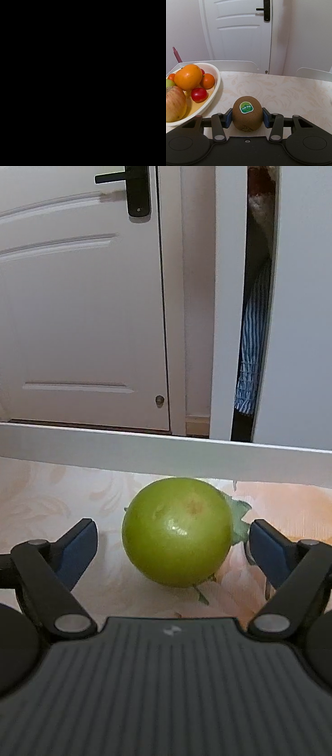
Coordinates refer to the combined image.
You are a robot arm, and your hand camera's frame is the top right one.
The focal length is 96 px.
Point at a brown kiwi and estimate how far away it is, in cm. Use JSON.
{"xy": [247, 119], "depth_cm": 12.3}
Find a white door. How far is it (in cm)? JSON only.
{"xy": [238, 38], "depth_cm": 100.6}
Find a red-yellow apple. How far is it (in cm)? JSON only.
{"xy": [170, 103], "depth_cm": 11.5}
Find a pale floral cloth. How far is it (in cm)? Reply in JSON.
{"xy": [287, 92], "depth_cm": 20.4}
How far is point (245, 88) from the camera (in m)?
0.217
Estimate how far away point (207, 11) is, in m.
0.773
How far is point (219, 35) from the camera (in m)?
1.005
